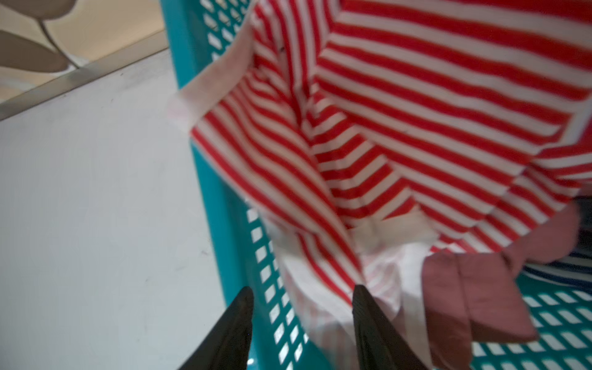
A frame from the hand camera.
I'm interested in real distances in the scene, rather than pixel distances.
Operator: How far is the spot at 384,47 to the spot at 501,282? No need to be exact. Answer in a sentence.
Robot: The 3D distance between the spot at 384,47 and the spot at 501,282 comes to 0.13 metres.
Operator: Tell me the distance from the camera to the spot at 360,199. No need to be exact. Answer in a sentence.
Robot: Along the camera's viewing axis, the spot at 360,199 is 0.12 metres out.
Operator: How far off is the spot at 501,282 from whoever took this picture? No need to be exact. Answer in a sentence.
Robot: From the lens, the spot at 501,282 is about 0.11 metres away.
Operator: Are the camera and the spot at 89,269 less than 0.17 metres apart?
Robot: No
Operator: Need to know if the spot at 265,317 is further from the camera than the spot at 63,346.
Robot: No
